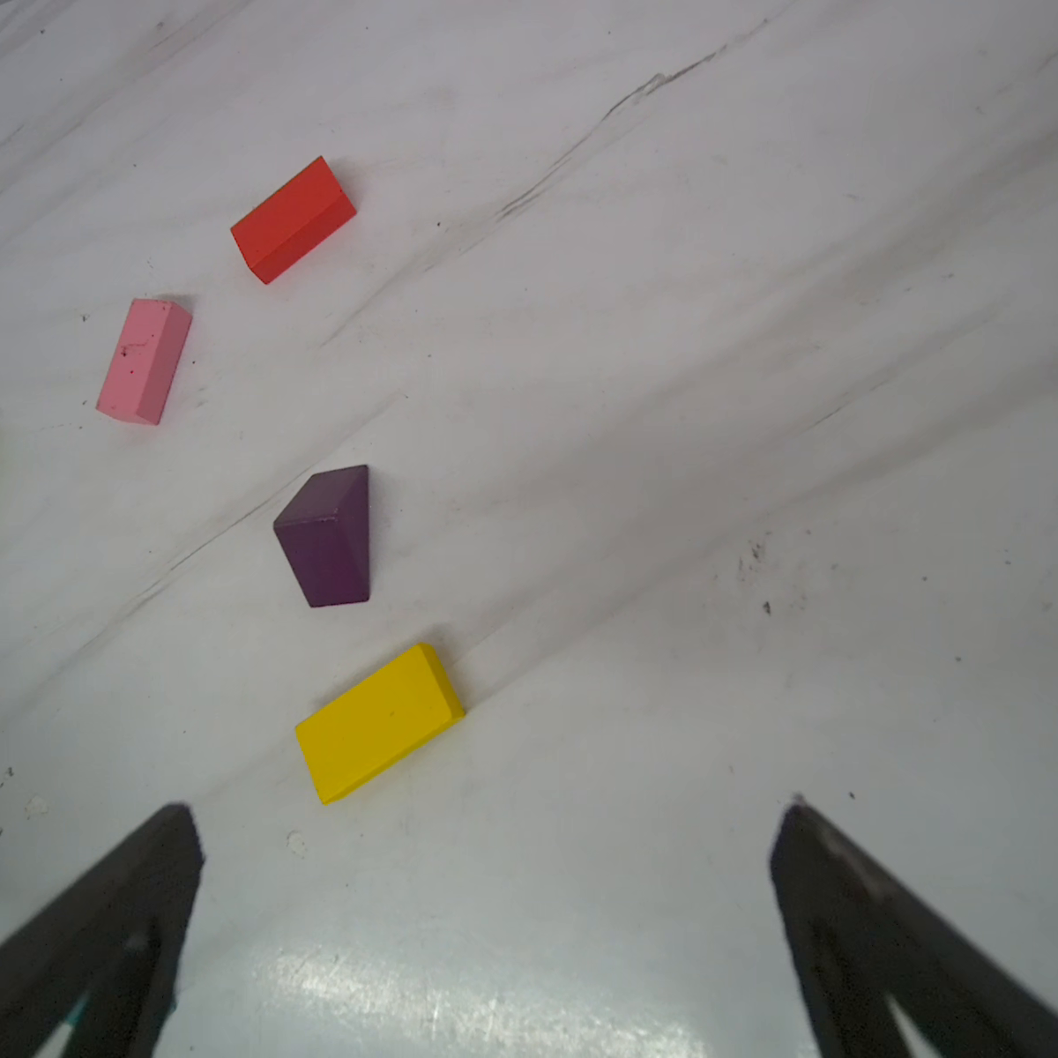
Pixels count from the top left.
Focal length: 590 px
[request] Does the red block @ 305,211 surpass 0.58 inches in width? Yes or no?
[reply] yes
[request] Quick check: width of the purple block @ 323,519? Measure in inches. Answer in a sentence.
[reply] To fit around the purple block @ 323,519, the fingers should spread 1.4 inches.
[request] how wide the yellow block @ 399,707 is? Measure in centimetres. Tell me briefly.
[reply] The estimated width of the yellow block @ 399,707 is 3.1 centimetres.
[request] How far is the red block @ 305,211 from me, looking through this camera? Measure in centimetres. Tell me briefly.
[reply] The red block @ 305,211 sits 29.8 centimetres from the camera.
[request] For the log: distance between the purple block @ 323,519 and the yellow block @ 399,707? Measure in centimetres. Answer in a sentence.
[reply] Between the purple block @ 323,519 and the yellow block @ 399,707, the distance is 7.4 centimetres.
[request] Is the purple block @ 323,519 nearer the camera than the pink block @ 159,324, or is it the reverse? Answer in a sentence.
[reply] The purple block @ 323,519 and the pink block @ 159,324 differ in depth, and the closer of them is the purple block.
